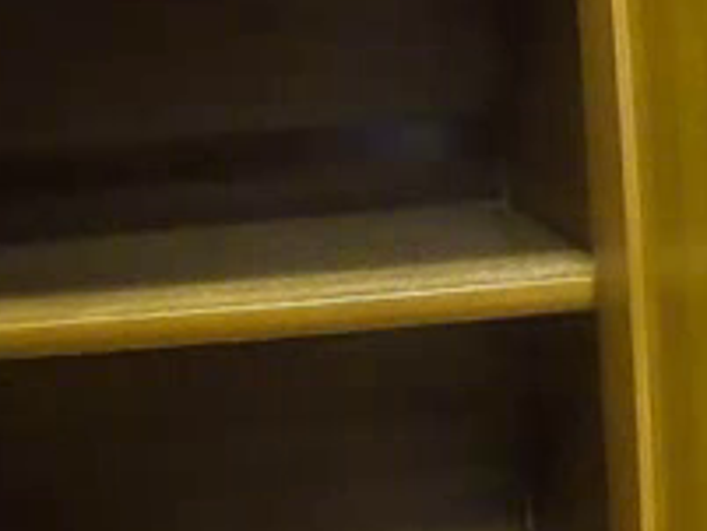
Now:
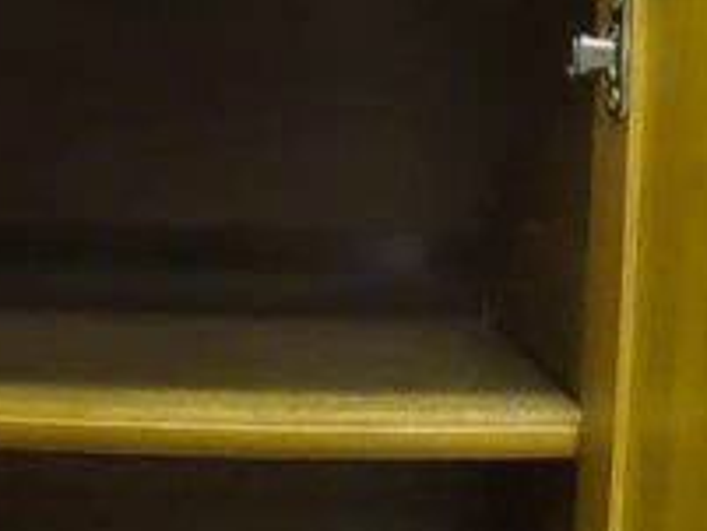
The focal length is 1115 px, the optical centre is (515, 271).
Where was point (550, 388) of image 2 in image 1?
[563, 244]
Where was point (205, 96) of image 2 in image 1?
[191, 6]
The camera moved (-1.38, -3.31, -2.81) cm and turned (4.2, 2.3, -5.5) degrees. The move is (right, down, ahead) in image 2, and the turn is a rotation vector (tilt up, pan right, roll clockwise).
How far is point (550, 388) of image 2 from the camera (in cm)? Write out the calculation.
Same point in image 1: (563, 244)
Lens distortion: too large to triangulate
Depth by eye ≈ 49.3 cm
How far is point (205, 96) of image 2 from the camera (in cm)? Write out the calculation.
Same point in image 1: (191, 6)
Lens distortion: too large to triangulate
Depth by eye ≈ 72.4 cm
